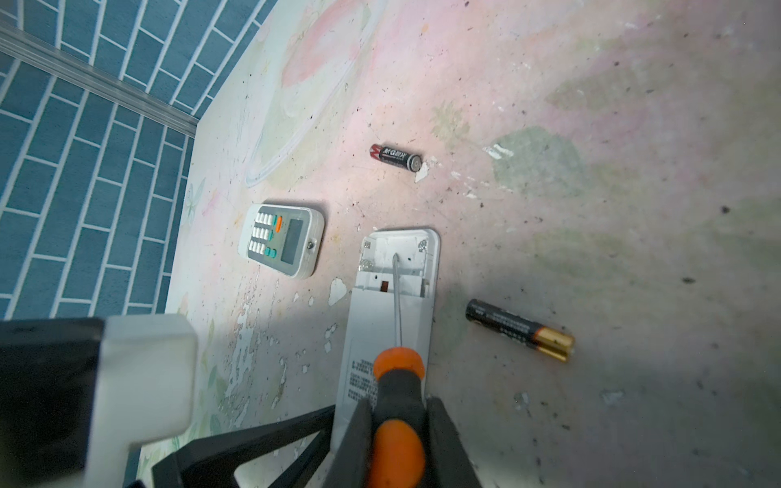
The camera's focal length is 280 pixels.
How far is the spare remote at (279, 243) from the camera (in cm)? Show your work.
Actual size ≈ 5.3 cm
Edges: (273, 268), (289, 206)
Apparent size = sqrt((289 - 273)^2 + (268 - 206)^2) = 64 px
Distance = focal length * actual size / apparent size = 280 * 5.3 / 64 = 23.2 cm
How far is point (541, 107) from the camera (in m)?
0.13
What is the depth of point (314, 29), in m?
0.32
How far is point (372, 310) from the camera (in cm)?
16.3
